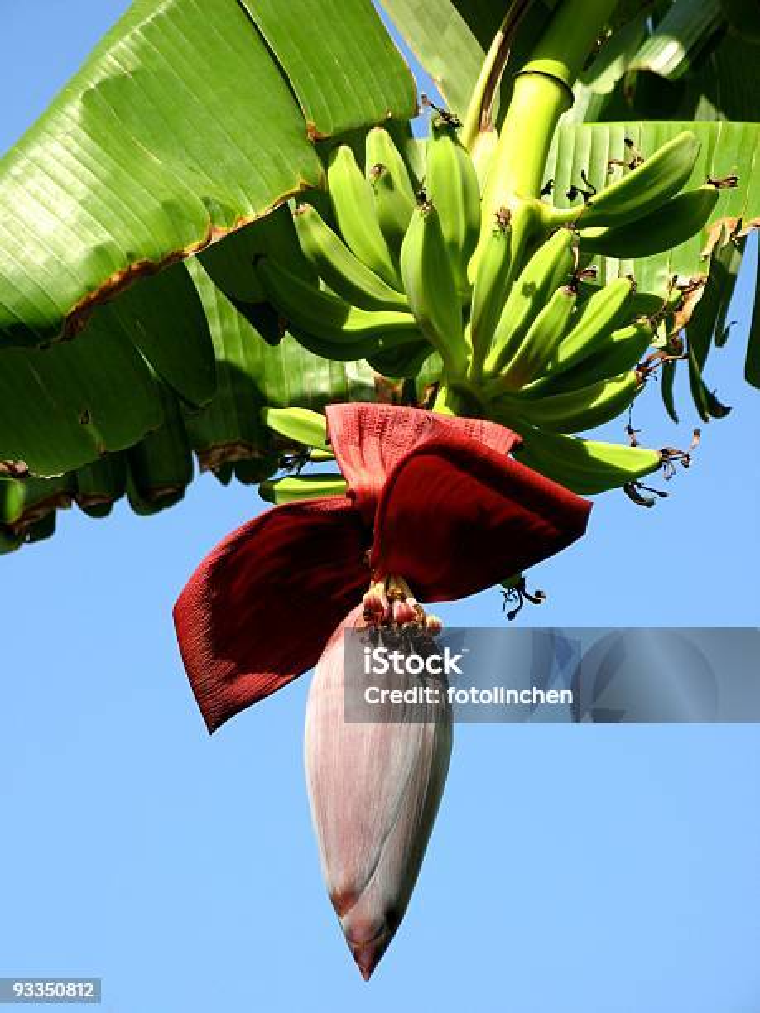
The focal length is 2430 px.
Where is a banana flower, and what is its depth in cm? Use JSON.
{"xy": [368, 578], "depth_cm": 174.4}
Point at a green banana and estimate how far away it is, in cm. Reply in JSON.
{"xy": [454, 196], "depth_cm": 185.5}
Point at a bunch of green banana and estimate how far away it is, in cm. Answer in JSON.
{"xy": [489, 283], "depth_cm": 181.0}
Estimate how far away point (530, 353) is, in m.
1.802
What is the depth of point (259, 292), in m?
1.981
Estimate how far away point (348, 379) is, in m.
2.200
